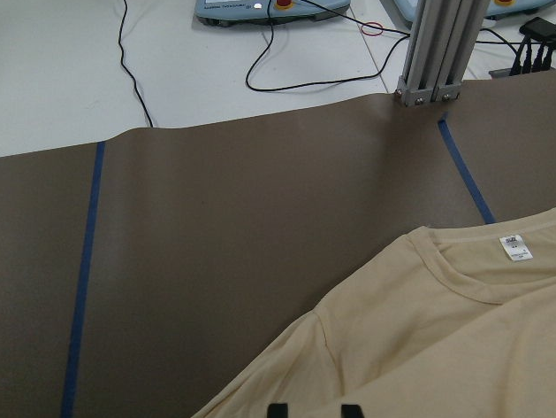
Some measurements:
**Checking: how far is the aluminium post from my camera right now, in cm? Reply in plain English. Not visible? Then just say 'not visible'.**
It's roughly 42.1 cm from the lens.

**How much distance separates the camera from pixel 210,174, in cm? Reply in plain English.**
Depth: 45.6 cm.

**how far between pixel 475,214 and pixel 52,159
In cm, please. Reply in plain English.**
I get 47.5 cm.

